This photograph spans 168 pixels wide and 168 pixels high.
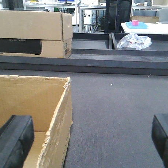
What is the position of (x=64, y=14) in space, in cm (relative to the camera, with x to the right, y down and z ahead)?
(-9.4, -33.3, 85.2)

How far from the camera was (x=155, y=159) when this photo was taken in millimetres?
467

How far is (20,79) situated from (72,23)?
0.63m

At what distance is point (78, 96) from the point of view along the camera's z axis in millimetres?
726

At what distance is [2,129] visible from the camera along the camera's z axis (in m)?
0.09

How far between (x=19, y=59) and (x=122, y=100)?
546 mm

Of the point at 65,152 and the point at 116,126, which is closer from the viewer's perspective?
the point at 65,152

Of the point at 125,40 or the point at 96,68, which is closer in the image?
the point at 96,68

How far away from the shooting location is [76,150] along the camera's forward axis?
0.50 m

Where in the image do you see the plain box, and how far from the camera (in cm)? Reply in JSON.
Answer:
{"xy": [22, 94], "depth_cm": 49.1}

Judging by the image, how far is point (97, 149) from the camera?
0.50 m

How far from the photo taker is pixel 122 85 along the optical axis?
31.59 inches

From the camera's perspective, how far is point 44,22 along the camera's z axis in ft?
2.75

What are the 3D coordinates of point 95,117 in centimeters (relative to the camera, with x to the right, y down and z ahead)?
(4.0, 11.5, 61.4)

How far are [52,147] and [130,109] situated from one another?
40.7cm

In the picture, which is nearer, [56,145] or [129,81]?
[56,145]

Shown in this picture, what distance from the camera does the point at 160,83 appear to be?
82.0 centimetres

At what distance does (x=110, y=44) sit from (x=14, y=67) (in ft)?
2.86
